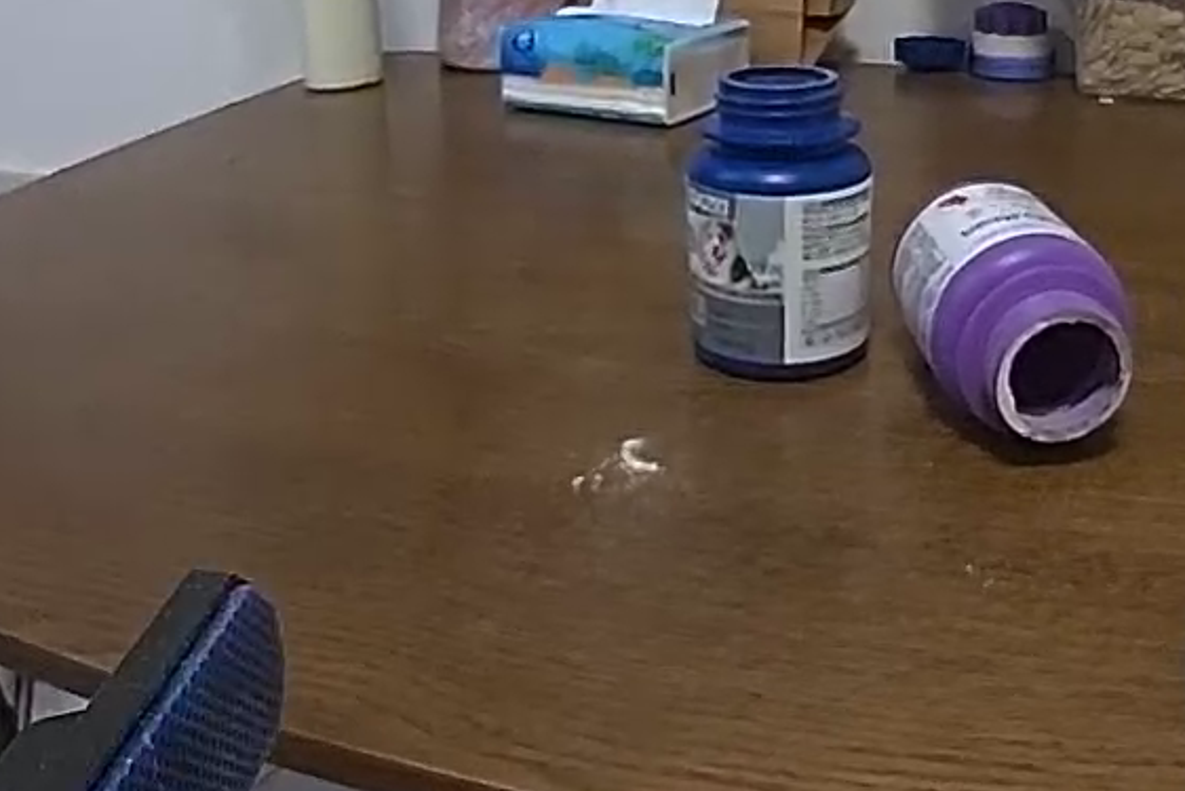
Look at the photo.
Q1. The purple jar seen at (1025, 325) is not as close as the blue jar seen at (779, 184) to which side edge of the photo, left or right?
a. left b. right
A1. a. left

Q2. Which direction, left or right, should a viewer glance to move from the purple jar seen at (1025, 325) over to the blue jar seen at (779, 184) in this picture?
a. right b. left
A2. b. left

